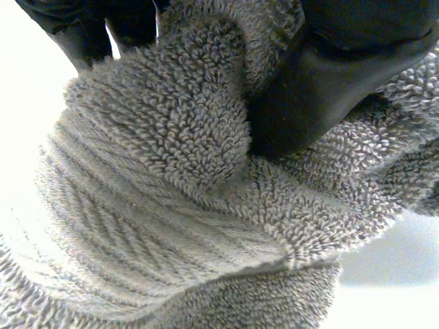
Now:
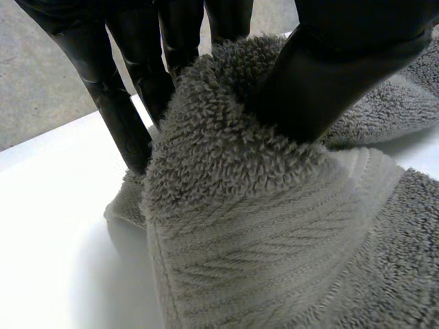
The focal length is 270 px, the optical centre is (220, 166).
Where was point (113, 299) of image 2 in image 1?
out of view
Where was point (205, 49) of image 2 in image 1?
hidden
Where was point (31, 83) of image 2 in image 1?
out of view
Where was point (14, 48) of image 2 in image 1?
out of view
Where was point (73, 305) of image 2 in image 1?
out of view
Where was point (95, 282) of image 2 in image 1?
out of view
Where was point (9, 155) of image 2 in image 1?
out of view
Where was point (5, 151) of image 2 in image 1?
out of view
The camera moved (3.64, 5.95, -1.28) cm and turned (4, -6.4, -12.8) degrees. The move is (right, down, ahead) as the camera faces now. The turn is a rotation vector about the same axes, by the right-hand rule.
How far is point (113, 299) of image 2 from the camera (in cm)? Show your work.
Match in image 1: out of view, so can't triangulate
Depth ≈ 19.2 cm
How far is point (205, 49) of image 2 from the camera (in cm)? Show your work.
Match in image 1: hidden, so can't triangulate
Depth ≈ 76.9 cm
